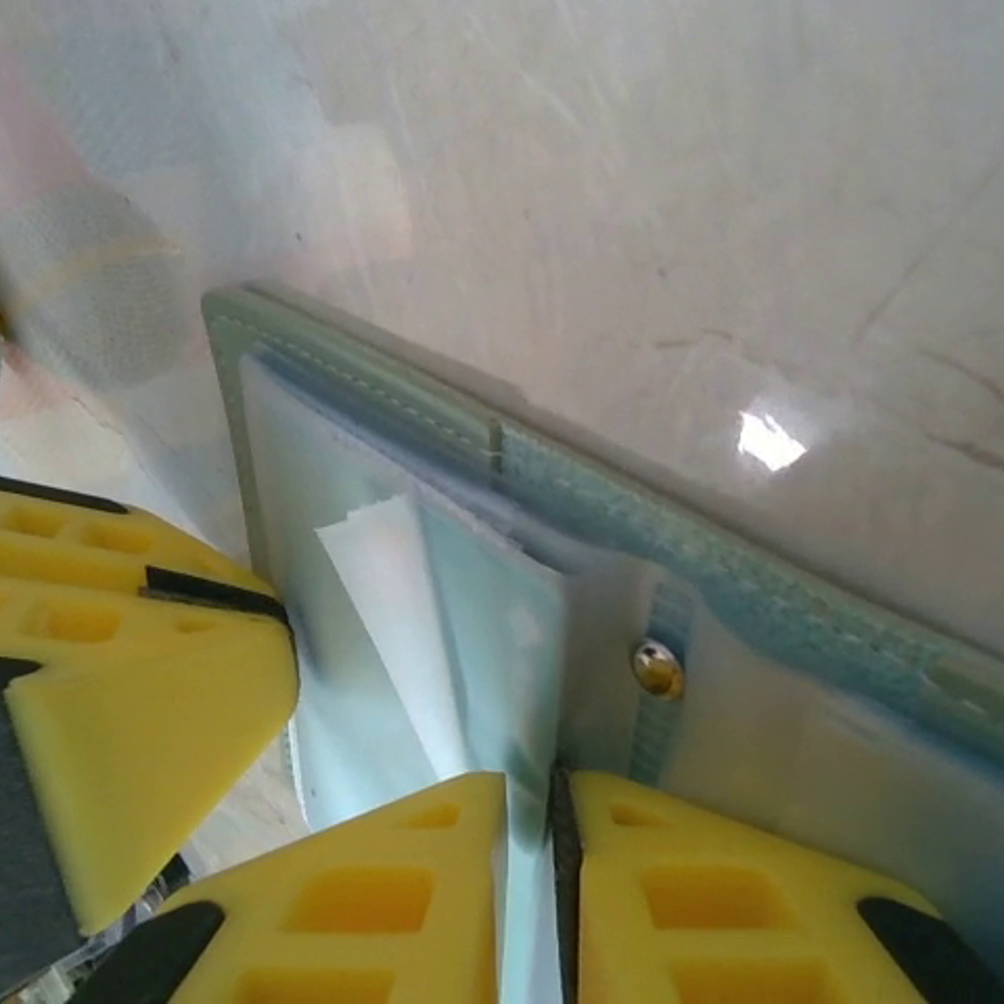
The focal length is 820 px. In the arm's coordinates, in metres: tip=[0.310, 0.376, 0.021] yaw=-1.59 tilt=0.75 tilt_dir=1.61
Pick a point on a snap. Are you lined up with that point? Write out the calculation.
Snap: pixel (655, 666)
Going straight down, the gripper lands at: (546, 804)
Gap right in the picture ~ 0.011 m
Gap up in the picture ~ 0.023 m
Picture right, in the arm's axes = (cos(yaw), sin(yaw)) = (cos(-1.59), sin(-1.59)) = (-0.019, -1.000)
Picture up, in the arm's axes = (-sin(yaw), cos(yaw)) = (1.000, -0.019)
Move = gap right * picture right + gap up * picture up = 0.011 * (-0.019, -1.000) + 0.023 * (1.000, -0.019) = (0.023, -0.011) m
Target = tip + move = (0.310, 0.376) + (0.023, -0.011) = (0.333, 0.365) m
Length of the move = sqrt(0.023**2 + (-0.011)**2) = 0.025 m
Lined up (within 0.02 m)? 0.025 >= 0.02, so no
